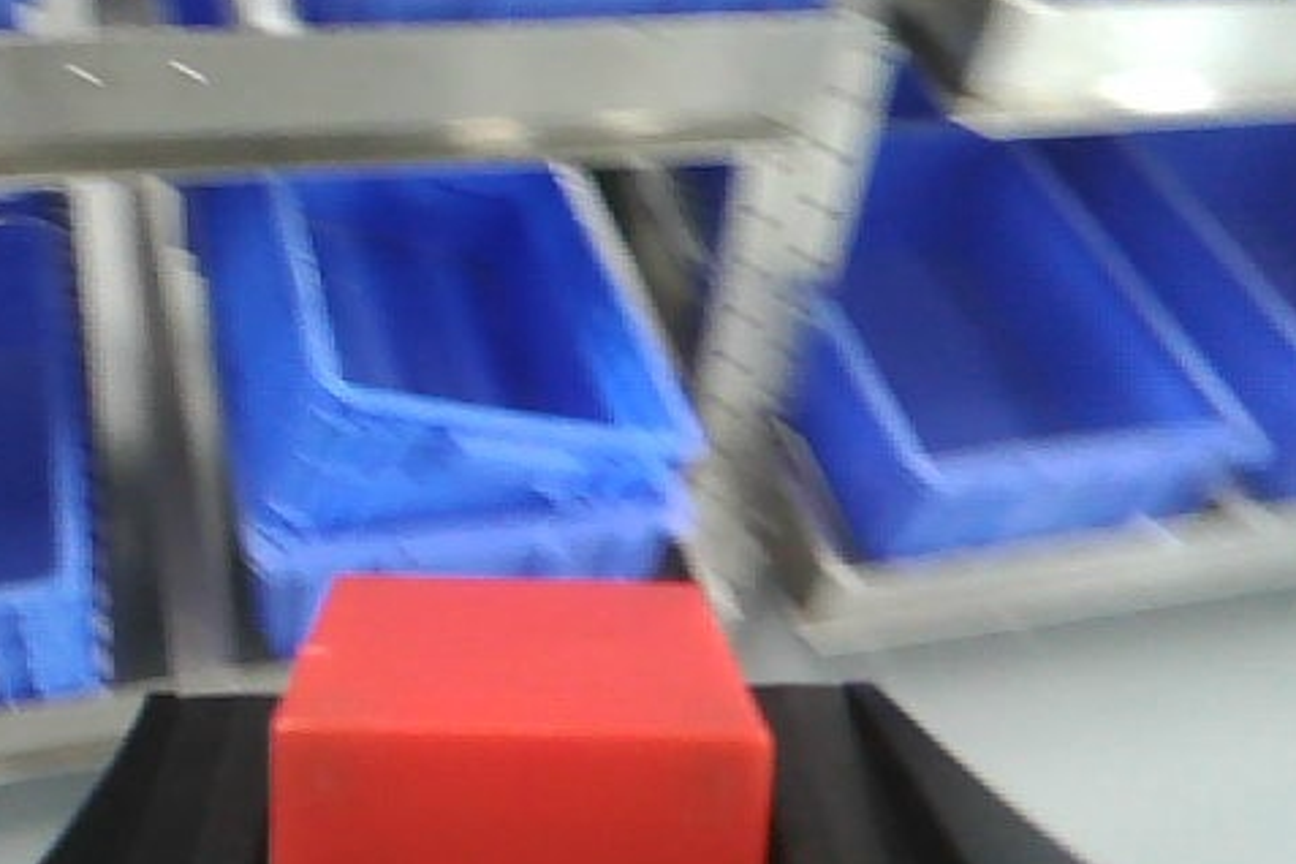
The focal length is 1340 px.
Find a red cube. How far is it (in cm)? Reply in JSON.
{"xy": [520, 792], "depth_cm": 9.1}
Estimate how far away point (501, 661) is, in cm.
10.0
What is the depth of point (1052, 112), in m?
0.961
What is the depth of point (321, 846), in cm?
9.2
